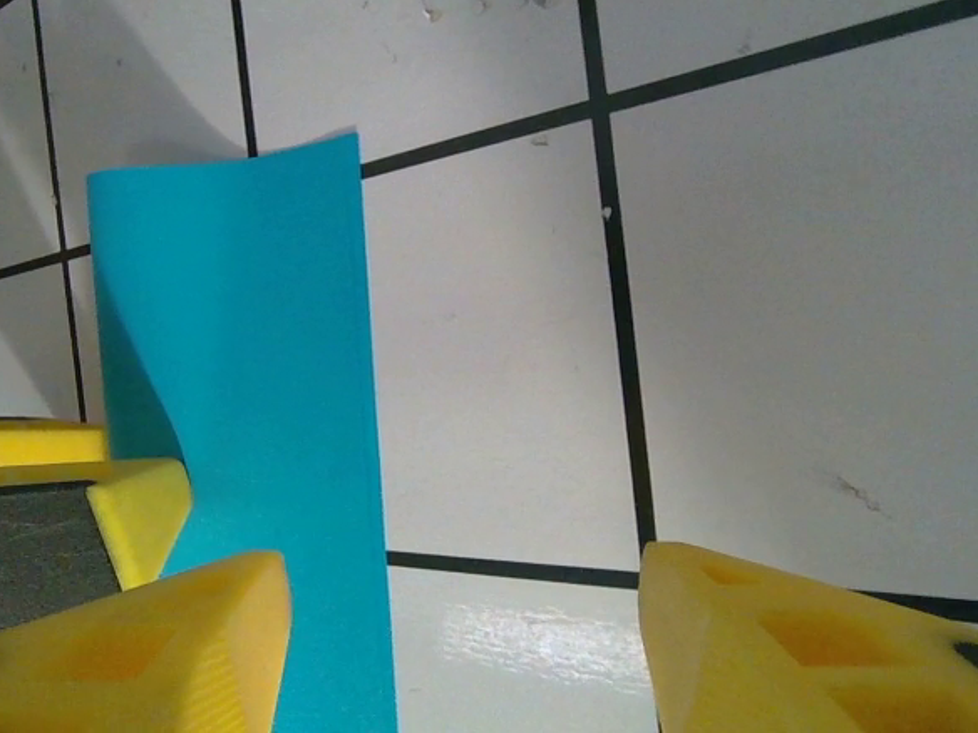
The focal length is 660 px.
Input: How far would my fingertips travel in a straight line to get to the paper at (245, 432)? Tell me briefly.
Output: The gap is 118mm.
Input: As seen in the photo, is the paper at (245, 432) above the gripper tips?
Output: Yes.
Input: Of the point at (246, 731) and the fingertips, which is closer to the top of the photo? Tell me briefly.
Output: The fingertips are nearer the top of the photo than the point at (246, 731).
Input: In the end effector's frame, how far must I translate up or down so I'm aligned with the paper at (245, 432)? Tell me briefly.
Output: It's 39mm down.
